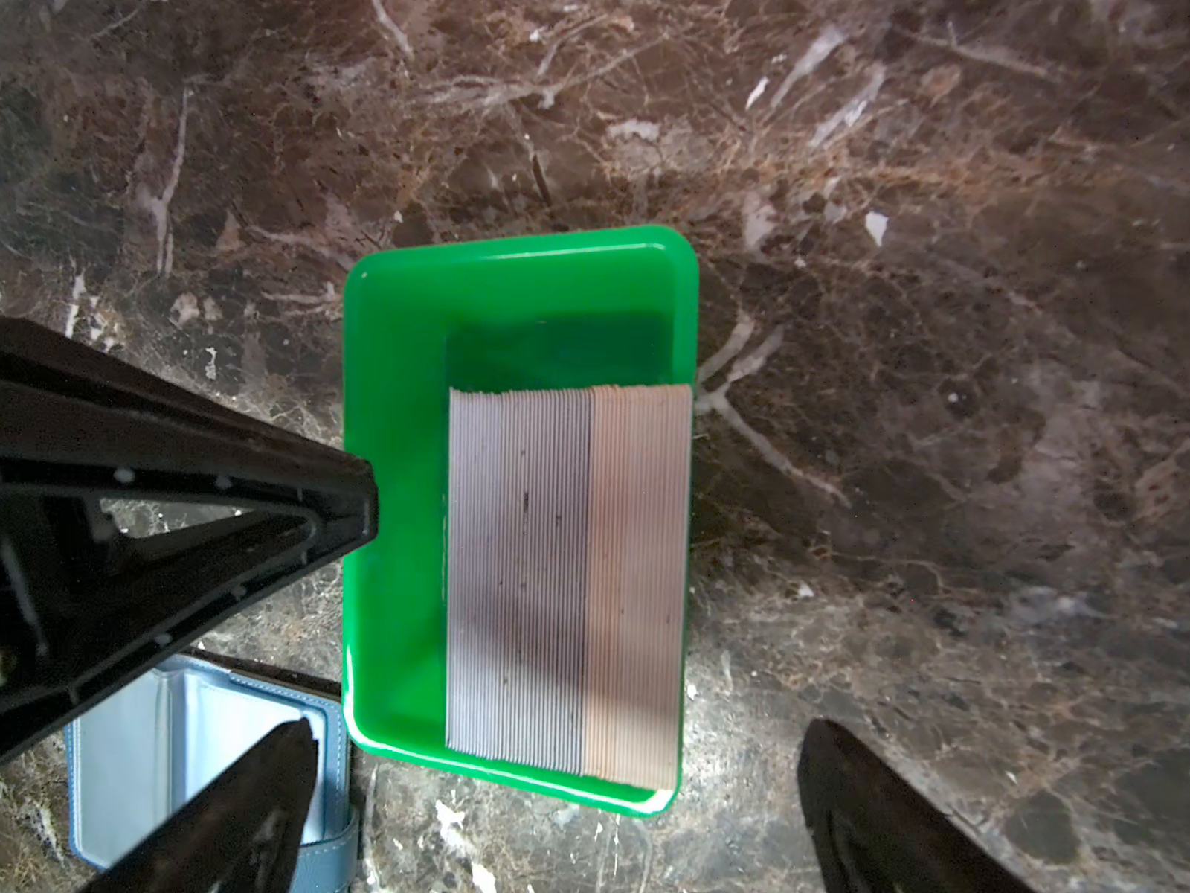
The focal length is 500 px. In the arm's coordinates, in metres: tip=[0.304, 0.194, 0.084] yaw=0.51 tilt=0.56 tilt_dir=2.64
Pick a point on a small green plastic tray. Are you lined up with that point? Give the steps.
Small green plastic tray: at (546, 311)
Going straight down, the gripper lands at: (579, 698)
Offset right in the image ≈ -0.021 m
Offset up in the image ≈ 0.094 m
Image right, in the arm's axes = (cos(yaw), sin(yaw)) = (cos(0.51), sin(0.51)) = (0.873, 0.488)
Image up, in the arm's axes = (-sin(yaw), cos(yaw)) = (-0.488, 0.873)
Move = offset right * image right + offset up * image up = -0.021 * (0.873, 0.488) + 0.094 * (-0.488, 0.873) = (-0.064, 0.072) m
Target = tip + move = (0.304, 0.194) + (-0.064, 0.072) = (0.240, 0.266) m
Distance to move = sqrt((-0.064)^2 + 0.072^2) = 0.096 m
Lined up (within 0.02 m)? 0.096 >= 0.02, so no
